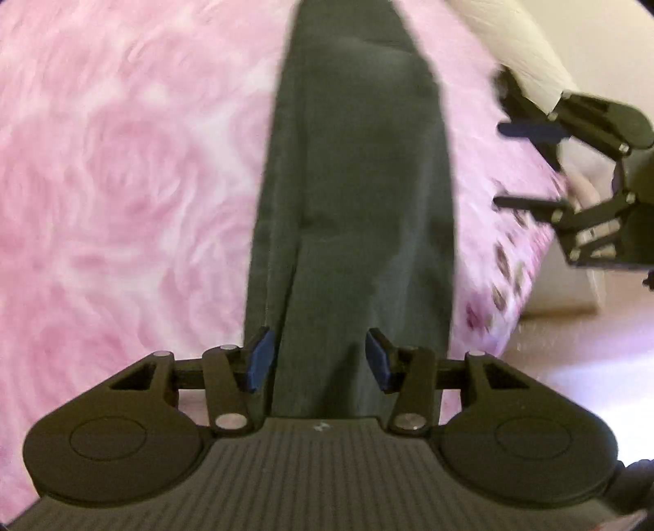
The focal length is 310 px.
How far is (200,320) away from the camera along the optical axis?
0.179 meters

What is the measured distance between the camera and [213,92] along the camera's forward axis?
8.63 inches

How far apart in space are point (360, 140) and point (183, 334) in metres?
0.225

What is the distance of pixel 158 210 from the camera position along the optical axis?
18.1cm

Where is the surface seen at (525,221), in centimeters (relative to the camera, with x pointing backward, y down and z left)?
(-49.3, -9.8, -38.8)

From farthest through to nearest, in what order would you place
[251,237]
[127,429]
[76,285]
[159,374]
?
[251,237] > [76,285] > [159,374] > [127,429]

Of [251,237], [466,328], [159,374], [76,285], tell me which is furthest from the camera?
[466,328]

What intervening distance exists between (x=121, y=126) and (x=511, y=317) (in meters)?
0.521

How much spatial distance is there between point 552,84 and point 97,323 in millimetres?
1233

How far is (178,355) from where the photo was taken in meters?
0.167

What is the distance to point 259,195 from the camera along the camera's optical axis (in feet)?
0.720

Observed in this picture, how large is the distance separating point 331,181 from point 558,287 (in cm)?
112.5

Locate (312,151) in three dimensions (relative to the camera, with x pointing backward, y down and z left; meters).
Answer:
(-0.247, -0.103, 0.012)

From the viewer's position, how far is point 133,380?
0.074 m

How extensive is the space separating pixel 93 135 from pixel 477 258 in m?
0.424

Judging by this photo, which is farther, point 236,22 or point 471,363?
point 236,22

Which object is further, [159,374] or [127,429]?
[159,374]

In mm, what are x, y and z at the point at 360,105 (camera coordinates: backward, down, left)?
(-282, -174, -36)

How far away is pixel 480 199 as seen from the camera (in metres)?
0.398

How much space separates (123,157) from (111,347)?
0.133 m

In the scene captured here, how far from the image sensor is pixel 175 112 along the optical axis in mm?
199

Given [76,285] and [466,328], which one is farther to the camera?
[466,328]

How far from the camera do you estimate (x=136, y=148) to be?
0.179 metres
